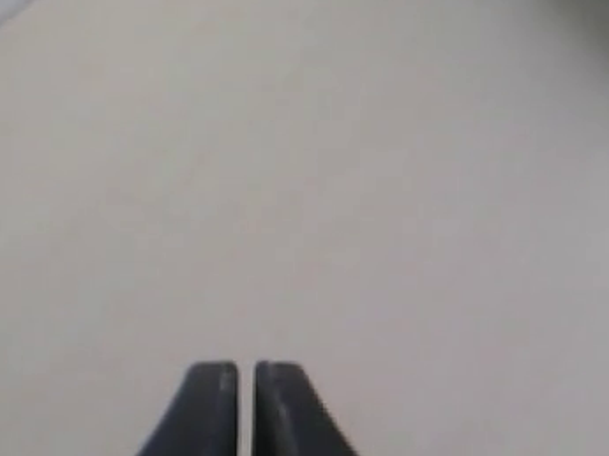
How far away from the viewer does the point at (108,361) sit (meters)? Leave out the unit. 0.520
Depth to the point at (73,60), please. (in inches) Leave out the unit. 26.2
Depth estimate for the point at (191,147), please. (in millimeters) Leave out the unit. 607
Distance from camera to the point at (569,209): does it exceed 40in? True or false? False
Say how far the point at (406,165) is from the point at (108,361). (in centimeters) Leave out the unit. 23.1
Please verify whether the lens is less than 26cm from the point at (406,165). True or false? False
